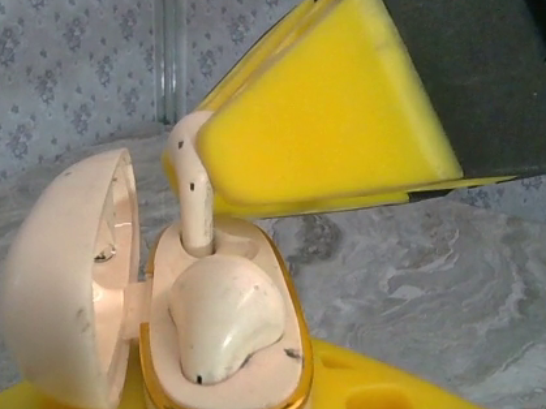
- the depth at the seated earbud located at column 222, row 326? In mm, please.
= 60
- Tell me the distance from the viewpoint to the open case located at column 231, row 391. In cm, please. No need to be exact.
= 6
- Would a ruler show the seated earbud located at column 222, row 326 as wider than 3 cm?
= No.
